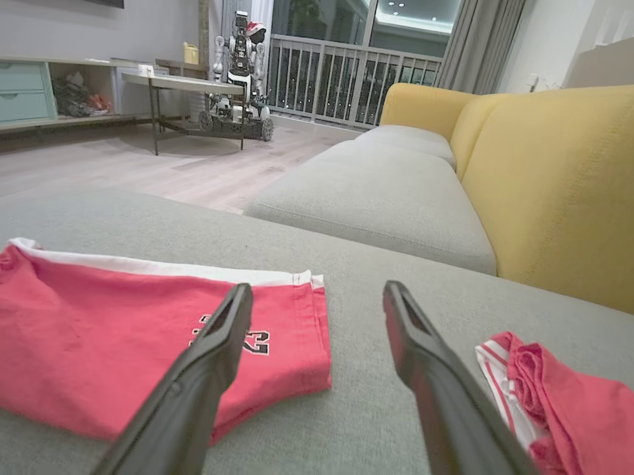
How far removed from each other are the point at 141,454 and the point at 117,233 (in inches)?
16.44

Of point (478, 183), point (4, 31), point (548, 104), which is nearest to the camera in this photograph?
point (548, 104)

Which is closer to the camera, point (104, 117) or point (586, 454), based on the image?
point (586, 454)

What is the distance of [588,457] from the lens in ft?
0.61

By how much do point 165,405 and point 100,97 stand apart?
298.5cm

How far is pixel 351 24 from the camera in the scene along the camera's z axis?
12.485 ft

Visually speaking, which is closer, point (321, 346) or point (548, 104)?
point (321, 346)

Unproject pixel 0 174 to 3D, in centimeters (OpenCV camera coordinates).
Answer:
(-153.7, -30.7, 152.3)

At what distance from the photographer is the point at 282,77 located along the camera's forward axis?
4.26 metres

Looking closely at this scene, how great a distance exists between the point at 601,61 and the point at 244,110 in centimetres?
248.9

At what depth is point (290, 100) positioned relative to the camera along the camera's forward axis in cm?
431.8

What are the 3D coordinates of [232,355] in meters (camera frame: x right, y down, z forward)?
(-0.023, 0.032, 0.088)

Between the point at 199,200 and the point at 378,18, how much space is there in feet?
11.02

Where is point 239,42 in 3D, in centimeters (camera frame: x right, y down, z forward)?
(-67.4, -170.0, 283.7)

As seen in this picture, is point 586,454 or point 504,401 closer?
point 586,454

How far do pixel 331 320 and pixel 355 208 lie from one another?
0.43 meters

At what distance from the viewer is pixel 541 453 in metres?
0.20

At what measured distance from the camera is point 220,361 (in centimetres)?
8.4

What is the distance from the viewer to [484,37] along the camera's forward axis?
10.650 feet

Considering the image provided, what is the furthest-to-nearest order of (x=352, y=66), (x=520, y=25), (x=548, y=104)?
(x=352, y=66)
(x=520, y=25)
(x=548, y=104)

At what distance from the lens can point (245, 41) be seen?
9.364 ft

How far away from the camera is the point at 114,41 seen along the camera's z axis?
2588 millimetres

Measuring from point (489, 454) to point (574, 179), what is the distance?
0.62 meters
